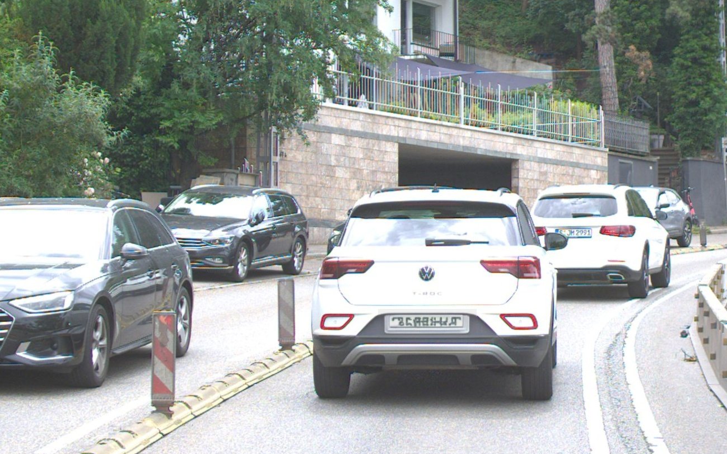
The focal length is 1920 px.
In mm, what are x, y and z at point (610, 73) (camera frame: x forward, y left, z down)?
(68344, -8837, -5457)

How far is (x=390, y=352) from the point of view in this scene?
13147 millimetres

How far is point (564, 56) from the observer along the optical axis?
73.8 m

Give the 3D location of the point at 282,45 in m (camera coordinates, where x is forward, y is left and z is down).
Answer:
(38.70, 1.63, -3.64)

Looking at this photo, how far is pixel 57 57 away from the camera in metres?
29.4

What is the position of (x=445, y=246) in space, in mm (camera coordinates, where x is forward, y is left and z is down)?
(13265, -567, 130)

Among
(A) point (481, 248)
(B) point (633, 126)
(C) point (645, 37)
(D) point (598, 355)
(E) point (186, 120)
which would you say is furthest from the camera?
(C) point (645, 37)

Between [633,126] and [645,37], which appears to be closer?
[633,126]

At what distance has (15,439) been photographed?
1191cm

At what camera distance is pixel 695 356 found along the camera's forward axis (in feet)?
59.9

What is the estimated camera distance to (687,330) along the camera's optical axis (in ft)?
70.5

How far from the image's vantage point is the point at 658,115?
65791 mm

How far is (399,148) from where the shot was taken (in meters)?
47.0

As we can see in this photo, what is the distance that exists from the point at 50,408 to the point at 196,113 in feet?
82.5

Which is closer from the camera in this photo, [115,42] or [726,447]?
[726,447]

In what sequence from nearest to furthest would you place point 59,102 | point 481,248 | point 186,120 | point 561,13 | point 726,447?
point 726,447, point 481,248, point 59,102, point 186,120, point 561,13

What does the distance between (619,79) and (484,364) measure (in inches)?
2044

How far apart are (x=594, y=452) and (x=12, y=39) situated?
67.8 feet

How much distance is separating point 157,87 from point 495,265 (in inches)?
908

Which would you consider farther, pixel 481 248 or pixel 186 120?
pixel 186 120

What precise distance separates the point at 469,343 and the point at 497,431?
2.60 ft

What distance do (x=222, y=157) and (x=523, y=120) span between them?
2069 centimetres

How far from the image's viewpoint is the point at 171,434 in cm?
1192
